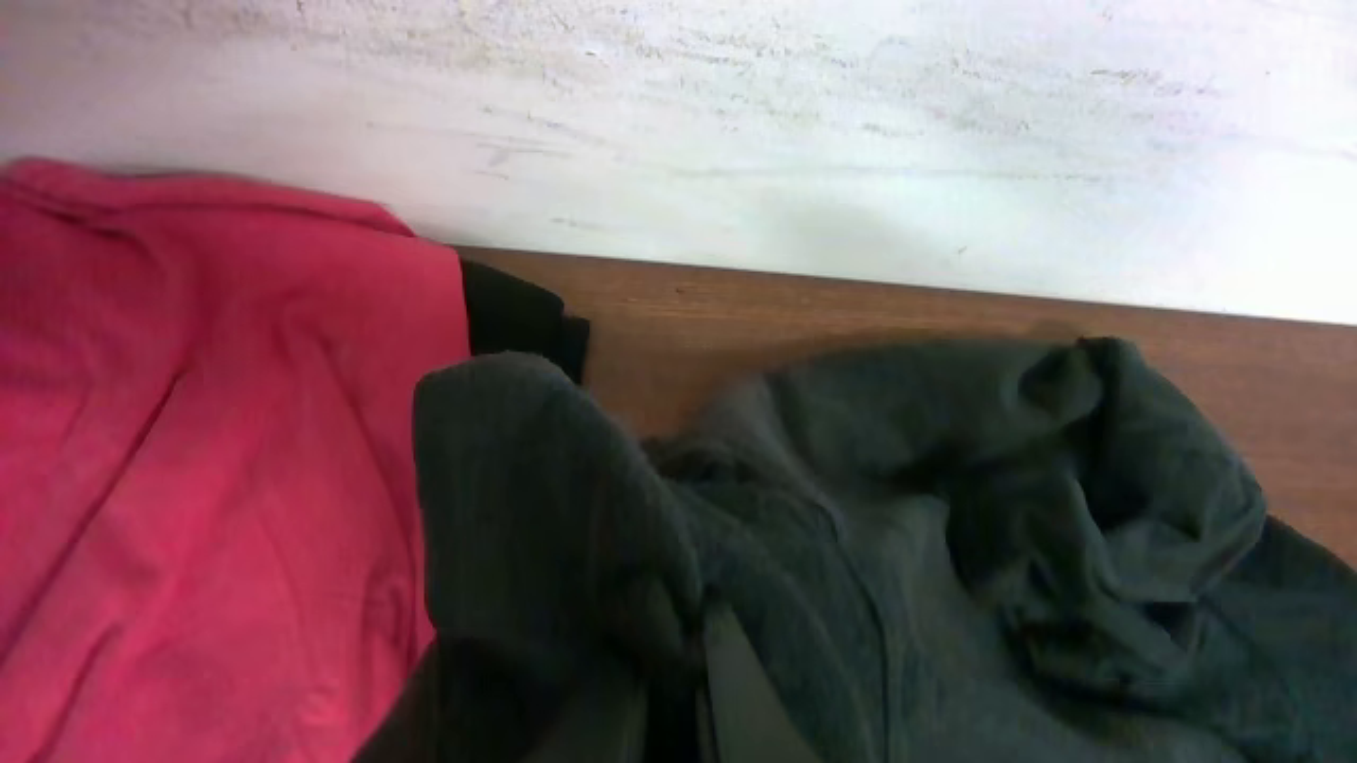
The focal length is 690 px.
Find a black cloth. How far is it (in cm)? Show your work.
Position in the image: (520, 321)
Edge pixels: (466, 306), (587, 339)
Apparent size = √((587 − 466)² + (339 − 306)²) = 125 px
Physical size ≈ 5.7 cm
Depth = focal length × physical size / apparent size = 690 × 5.7 / 125 = 31.5 cm
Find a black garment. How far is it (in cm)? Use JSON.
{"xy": [1020, 590], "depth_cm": 28.6}
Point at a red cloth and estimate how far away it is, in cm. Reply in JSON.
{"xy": [234, 310], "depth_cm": 28.8}
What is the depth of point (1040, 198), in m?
0.306
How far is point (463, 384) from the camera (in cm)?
11.5
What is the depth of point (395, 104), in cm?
26.0
